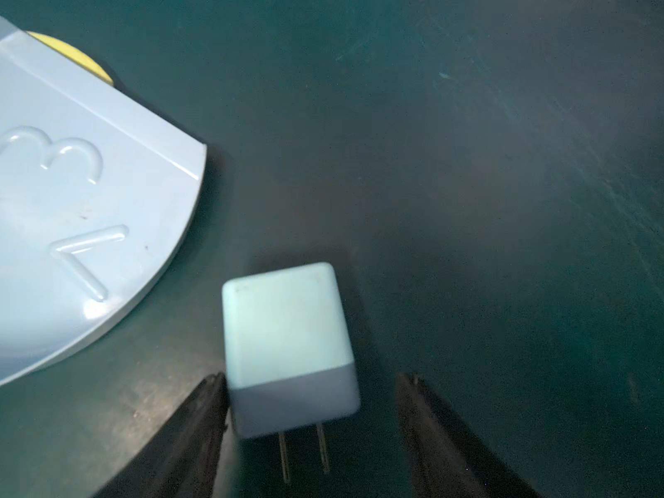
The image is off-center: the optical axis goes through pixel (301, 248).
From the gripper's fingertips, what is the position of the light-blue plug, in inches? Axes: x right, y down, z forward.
(-0.4, -0.8, 0.0)

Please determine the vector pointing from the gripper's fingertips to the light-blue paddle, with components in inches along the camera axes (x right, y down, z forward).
(-4.8, -2.4, 1.1)

